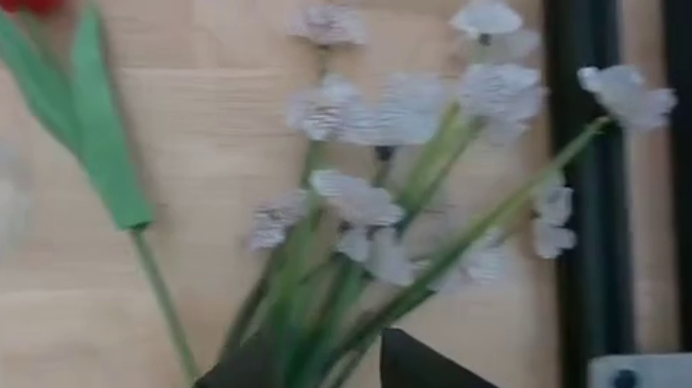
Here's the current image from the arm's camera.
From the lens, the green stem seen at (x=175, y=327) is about 8 inches away.
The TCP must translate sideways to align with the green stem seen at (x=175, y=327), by 2 inches to the left.
